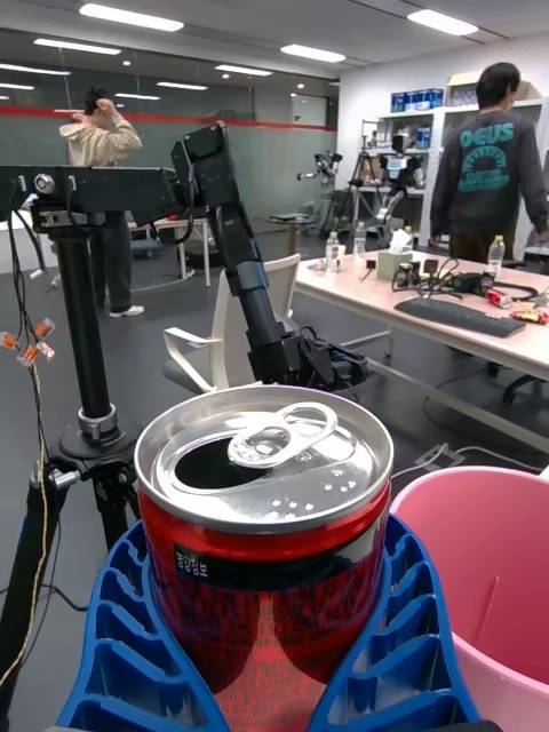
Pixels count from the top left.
(1) Is it the surface at (22, 138) or the surface at (507, 308) that's farther from the camera?
[A] the surface at (22, 138) [B] the surface at (507, 308)
Solution: A
(2) Find the distance between the surface at (94, 318) and the surface at (61, 407).
[A] 1.07 m [B] 2.32 m
Solution: B
(3) How far does the camera sit from the surface at (257, 206)?
[A] 4.66 m [B] 7.17 m
Solution: B
(4) What distance separates the surface at (255, 46) from the camera?
[A] 10.32 m [B] 2.11 m [C] 6.08 m [D] 3.58 m
Solution: C
(5) Is the surface at (94, 318) more distant from the camera than 0.2 m?
[A] No [B] Yes
Solution: B
